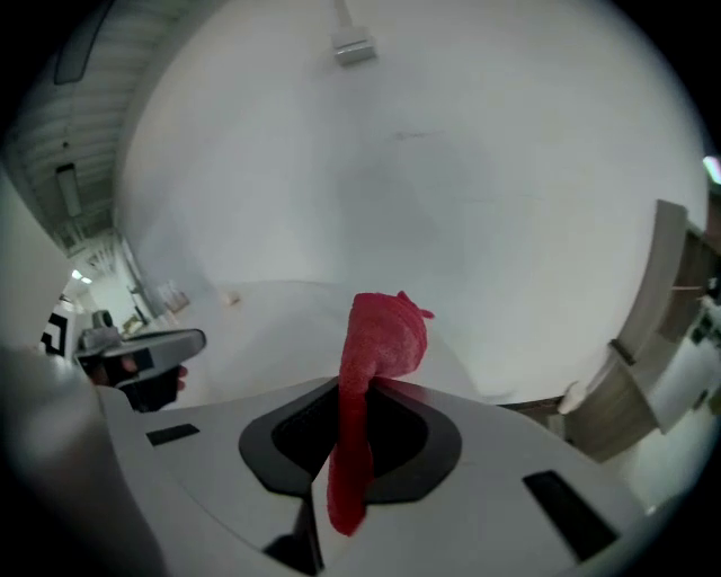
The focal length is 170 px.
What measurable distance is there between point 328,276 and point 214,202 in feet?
1.720

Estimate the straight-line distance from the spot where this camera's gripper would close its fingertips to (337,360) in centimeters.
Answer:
15.8

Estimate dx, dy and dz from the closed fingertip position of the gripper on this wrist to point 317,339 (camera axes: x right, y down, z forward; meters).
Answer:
(-0.072, 0.038, 0.191)

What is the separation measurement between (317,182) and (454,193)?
0.318 meters

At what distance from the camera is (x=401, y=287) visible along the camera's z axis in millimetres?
449

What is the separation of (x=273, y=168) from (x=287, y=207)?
119mm

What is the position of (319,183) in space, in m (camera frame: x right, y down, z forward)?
(-0.100, -0.261, 0.369)

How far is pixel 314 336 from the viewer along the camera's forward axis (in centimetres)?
30.6

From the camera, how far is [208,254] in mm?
606

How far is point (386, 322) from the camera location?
11.3 cm

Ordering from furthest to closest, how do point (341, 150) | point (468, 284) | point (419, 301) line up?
point (419, 301) → point (468, 284) → point (341, 150)

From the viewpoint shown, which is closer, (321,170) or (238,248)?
(321,170)

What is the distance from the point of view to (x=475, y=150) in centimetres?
25.0

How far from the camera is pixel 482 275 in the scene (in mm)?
372

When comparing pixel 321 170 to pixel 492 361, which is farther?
pixel 492 361

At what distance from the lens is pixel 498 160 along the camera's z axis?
24.4cm

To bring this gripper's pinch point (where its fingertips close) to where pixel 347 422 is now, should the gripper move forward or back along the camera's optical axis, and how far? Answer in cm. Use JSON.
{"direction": "back", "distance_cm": 2.6}

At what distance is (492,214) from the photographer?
302 millimetres

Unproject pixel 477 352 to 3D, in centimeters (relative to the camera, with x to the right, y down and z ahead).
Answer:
(36.9, 19.7, 45.9)

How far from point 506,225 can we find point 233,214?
2.600ft

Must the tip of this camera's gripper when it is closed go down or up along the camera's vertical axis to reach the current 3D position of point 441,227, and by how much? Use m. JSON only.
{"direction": "up", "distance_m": 0.195}

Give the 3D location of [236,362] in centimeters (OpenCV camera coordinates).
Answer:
(-23.7, 13.8, 26.7)

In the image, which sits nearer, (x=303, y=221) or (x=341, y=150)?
(x=341, y=150)

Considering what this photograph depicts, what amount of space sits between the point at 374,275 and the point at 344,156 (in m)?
0.303

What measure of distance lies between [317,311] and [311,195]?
0.950 feet

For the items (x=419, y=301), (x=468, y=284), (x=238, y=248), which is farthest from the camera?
(x=238, y=248)

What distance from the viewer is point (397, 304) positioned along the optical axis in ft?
0.401
